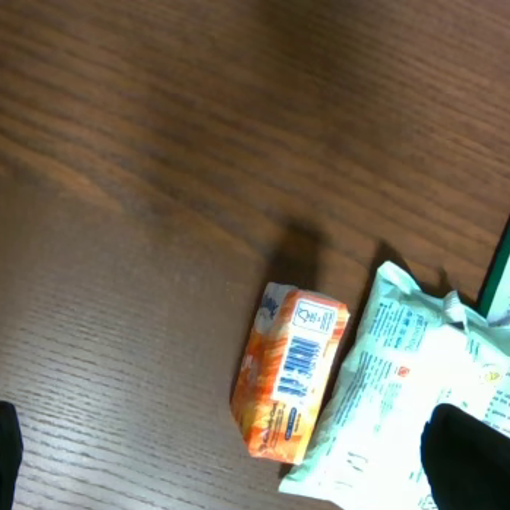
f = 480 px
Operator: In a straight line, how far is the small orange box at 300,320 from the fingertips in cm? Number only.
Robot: 11.4
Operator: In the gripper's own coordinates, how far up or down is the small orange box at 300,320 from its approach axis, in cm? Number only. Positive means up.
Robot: -4.0
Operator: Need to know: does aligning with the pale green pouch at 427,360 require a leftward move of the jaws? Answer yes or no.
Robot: No
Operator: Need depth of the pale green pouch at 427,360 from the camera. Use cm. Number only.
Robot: 23.4
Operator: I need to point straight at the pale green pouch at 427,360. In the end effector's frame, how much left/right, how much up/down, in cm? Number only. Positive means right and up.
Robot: 10.4, -7.4
